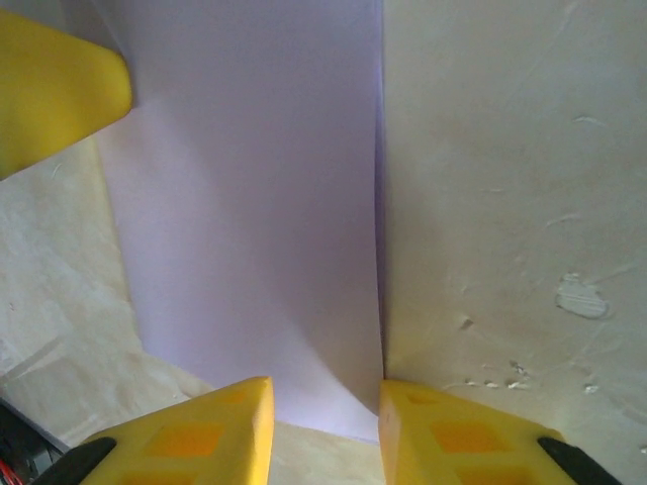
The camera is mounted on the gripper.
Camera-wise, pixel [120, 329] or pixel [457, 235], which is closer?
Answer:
Pixel [457, 235].
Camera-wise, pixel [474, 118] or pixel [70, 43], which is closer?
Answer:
Pixel [474, 118].
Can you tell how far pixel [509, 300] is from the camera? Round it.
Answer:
3in.
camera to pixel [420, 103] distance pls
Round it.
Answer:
3in.
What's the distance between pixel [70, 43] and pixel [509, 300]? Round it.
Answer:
4in.
